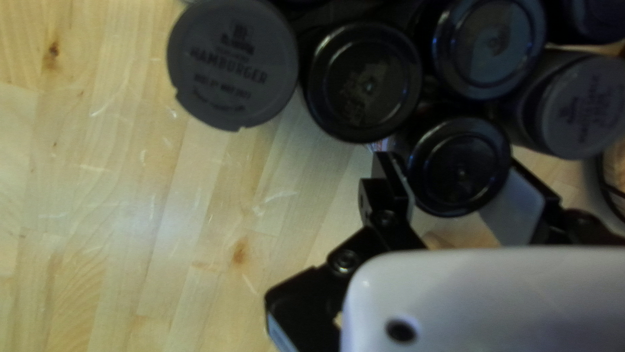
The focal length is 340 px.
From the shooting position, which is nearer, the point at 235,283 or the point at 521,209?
the point at 521,209

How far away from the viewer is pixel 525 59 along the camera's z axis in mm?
125

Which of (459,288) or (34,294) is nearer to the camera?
(459,288)

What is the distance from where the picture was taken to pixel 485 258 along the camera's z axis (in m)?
0.09

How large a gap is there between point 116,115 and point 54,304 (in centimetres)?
15.8

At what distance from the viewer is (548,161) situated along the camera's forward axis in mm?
271

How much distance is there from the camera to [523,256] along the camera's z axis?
0.09m

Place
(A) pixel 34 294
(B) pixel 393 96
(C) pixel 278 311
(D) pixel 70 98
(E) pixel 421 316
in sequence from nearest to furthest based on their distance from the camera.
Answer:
1. (E) pixel 421 316
2. (C) pixel 278 311
3. (B) pixel 393 96
4. (D) pixel 70 98
5. (A) pixel 34 294

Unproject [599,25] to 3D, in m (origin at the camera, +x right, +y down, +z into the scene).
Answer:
(0.109, -0.054, 0.127)

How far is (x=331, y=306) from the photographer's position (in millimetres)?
98

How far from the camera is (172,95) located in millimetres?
216

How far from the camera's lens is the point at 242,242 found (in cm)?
26.0

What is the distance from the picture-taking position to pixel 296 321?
0.10m

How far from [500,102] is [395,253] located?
86mm

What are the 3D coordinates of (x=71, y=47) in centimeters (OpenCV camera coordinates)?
(-13.7, -7.2, 19.9)

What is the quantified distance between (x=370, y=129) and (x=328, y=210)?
144 mm

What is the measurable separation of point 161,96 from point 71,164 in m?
0.07

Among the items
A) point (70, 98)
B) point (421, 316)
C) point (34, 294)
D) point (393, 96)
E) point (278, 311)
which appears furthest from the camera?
point (34, 294)

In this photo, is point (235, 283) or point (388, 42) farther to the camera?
point (235, 283)

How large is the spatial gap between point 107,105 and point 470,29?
203mm

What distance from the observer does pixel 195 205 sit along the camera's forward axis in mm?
244

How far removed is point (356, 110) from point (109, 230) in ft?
0.68

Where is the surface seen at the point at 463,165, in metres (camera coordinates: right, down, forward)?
(0.061, -0.002, 0.133)
